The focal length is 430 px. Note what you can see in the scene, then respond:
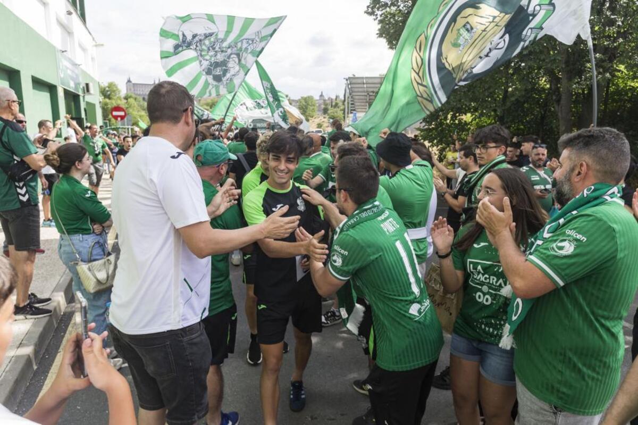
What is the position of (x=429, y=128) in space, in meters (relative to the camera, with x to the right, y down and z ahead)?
(3.75, -2.86, 14.48)

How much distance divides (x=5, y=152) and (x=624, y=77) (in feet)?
52.6

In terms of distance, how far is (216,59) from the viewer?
7.29 m

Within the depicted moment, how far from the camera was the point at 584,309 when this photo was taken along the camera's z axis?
1835mm

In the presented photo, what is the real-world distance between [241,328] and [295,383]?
151cm

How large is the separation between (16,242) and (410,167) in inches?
163

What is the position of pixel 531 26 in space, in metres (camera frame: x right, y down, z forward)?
(1.92, -1.68, 3.85)

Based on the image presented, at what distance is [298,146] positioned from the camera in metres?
3.32

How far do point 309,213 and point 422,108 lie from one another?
1.54 metres

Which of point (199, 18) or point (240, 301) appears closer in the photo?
point (240, 301)

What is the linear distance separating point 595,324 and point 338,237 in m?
1.25

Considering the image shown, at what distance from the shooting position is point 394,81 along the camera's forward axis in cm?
428

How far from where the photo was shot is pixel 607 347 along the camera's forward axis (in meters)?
1.86

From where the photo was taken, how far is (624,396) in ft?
5.08

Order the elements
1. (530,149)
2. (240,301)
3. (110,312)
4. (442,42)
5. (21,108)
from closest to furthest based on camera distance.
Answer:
1. (110,312)
2. (442,42)
3. (240,301)
4. (530,149)
5. (21,108)

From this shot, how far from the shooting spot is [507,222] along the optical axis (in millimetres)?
1985

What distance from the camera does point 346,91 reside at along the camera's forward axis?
3650 centimetres

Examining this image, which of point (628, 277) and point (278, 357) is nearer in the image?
point (628, 277)

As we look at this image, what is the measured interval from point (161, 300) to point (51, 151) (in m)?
2.75

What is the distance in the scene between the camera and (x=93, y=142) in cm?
1187

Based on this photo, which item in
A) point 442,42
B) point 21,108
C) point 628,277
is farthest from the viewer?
point 21,108

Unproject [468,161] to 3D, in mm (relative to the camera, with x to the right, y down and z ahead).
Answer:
(1895, -648, 5414)

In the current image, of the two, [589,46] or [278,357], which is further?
[589,46]
